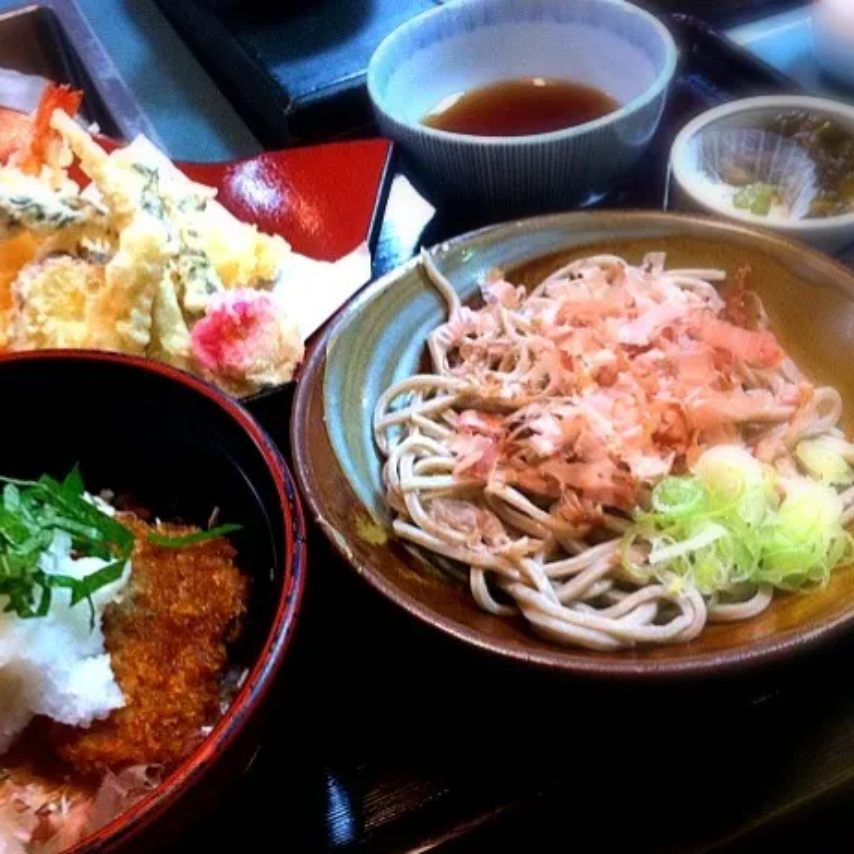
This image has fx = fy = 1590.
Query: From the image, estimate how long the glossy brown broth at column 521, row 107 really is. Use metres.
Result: ~0.080 metres
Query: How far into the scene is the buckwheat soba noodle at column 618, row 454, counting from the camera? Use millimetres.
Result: ~487 millimetres
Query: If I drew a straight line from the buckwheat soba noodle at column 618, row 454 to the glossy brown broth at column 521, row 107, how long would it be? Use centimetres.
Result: ~22.5 centimetres
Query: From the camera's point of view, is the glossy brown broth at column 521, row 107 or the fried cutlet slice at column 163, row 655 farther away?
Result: the glossy brown broth
